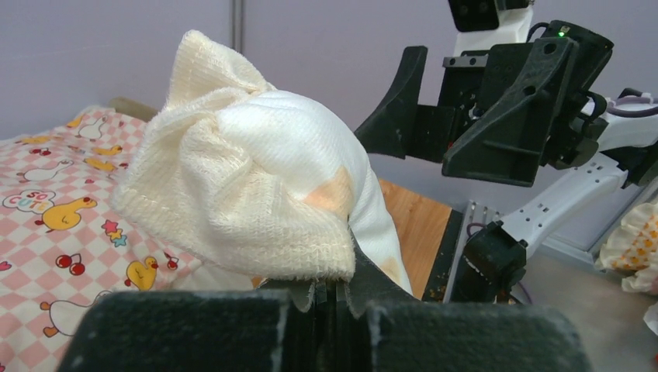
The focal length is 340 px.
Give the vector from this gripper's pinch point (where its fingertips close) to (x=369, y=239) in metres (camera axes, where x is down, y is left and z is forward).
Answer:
(0.007, -0.018, 0.013)

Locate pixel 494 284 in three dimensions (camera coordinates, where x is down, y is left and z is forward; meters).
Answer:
(0.151, -0.252, 0.527)

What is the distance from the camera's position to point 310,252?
8.8 cm

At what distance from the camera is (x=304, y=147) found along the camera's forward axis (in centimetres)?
10.3

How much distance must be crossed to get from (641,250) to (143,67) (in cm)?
115.6

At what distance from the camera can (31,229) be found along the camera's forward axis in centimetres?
32.8

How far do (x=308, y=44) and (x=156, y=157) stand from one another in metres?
0.820

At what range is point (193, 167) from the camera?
98 millimetres

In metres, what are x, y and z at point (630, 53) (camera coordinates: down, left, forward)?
(-0.255, -0.551, 0.619)

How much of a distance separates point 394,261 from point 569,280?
743 millimetres

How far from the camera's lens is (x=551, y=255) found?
30.63 inches

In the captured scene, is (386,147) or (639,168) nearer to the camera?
(386,147)

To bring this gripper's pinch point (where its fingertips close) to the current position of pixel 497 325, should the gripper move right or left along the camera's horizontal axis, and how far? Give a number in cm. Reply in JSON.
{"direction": "right", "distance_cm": 1.7}

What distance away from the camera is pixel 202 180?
96 millimetres

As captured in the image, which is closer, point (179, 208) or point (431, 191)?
point (179, 208)

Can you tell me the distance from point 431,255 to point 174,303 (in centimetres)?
67.9

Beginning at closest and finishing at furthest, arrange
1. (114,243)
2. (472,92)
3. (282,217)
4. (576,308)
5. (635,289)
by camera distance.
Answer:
(282,217)
(472,92)
(114,243)
(576,308)
(635,289)

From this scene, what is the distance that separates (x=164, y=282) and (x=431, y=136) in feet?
1.076

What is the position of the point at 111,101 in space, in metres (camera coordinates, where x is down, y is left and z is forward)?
(-0.173, 0.443, 0.656)

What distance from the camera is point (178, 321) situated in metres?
0.032

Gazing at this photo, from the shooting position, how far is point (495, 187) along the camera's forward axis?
812 millimetres

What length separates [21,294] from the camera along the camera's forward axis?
0.284 metres

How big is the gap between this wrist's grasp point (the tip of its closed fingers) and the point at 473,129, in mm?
123

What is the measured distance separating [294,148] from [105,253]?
0.337m

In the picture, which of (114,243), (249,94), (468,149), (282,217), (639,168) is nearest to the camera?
(282,217)

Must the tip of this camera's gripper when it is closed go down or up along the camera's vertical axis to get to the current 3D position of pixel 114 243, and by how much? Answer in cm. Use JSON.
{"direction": "down", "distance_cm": 4.0}

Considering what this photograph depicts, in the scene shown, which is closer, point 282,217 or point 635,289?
point 282,217
